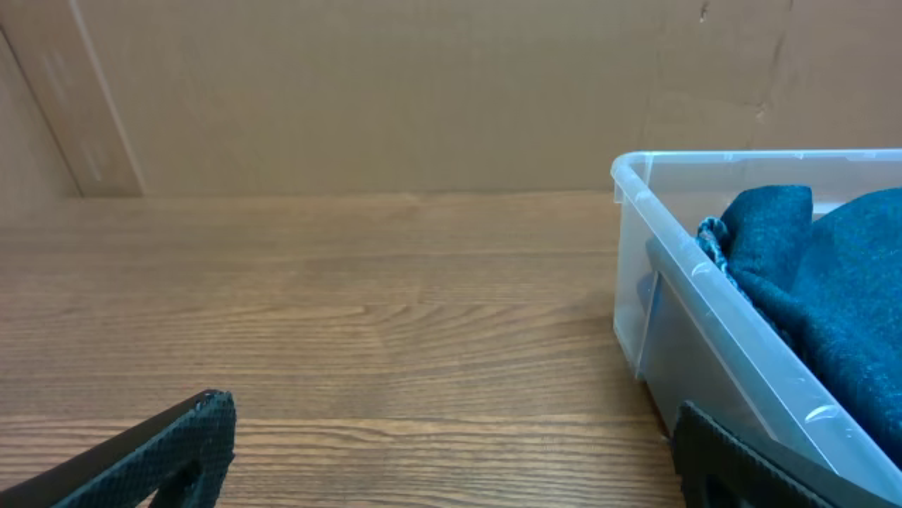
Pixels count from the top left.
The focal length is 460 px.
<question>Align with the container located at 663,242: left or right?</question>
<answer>right</answer>
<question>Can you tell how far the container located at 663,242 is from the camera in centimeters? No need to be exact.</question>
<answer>24 cm</answer>
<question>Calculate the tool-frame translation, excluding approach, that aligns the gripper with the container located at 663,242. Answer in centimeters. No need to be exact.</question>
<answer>11 cm right / 3 cm down</answer>
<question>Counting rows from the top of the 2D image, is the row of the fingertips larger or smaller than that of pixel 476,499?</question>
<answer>smaller</answer>
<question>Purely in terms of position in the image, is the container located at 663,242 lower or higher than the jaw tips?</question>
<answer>higher</answer>
